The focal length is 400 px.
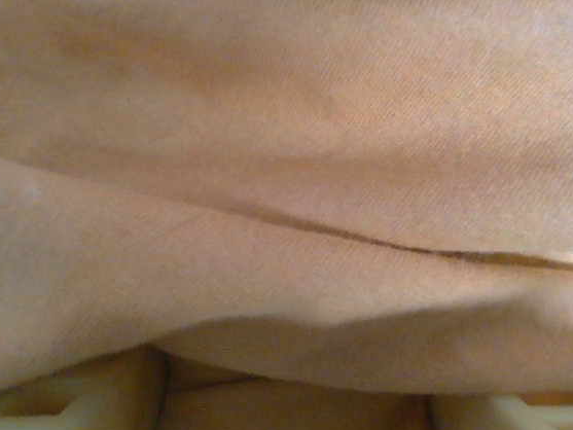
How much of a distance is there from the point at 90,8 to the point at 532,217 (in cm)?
9.4

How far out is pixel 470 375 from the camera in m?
0.067

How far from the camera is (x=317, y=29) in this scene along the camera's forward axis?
2.97 inches

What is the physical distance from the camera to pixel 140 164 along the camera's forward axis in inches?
3.04

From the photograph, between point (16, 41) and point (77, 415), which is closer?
point (77, 415)

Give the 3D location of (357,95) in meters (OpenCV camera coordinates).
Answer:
(0.013, -0.023, 0.075)

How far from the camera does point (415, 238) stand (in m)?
0.071

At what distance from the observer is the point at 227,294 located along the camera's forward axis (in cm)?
6.7

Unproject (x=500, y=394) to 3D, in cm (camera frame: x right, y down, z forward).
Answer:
(3.4, 2.8, 6.3)

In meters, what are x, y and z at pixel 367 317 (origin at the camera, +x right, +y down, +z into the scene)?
(0.014, 0.017, 0.068)

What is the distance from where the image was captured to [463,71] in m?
0.075

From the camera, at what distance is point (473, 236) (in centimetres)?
7.1

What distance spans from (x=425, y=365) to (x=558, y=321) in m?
0.023

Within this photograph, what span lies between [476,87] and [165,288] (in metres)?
0.067

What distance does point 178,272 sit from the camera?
6.7 cm

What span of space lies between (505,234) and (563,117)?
2.4 cm

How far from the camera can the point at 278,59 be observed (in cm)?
7.6

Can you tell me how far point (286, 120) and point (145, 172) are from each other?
0.029m

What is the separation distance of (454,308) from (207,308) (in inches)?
1.65
